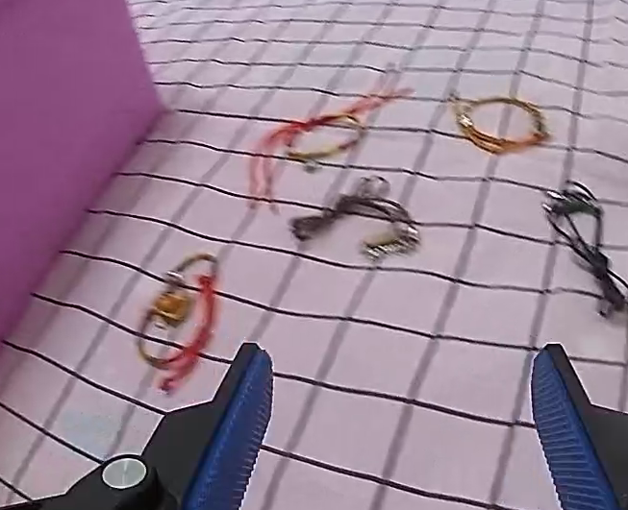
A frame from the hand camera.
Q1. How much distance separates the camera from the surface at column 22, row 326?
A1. 0.355 m, roughly.

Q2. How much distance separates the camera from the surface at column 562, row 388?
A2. 0.099 m, roughly.

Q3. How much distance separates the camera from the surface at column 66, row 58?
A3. 0.359 m, roughly.

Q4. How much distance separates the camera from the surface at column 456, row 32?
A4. 0.474 m, roughly.

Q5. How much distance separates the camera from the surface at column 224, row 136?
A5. 0.437 m, roughly.

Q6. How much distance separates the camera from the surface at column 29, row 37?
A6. 0.321 m, roughly.

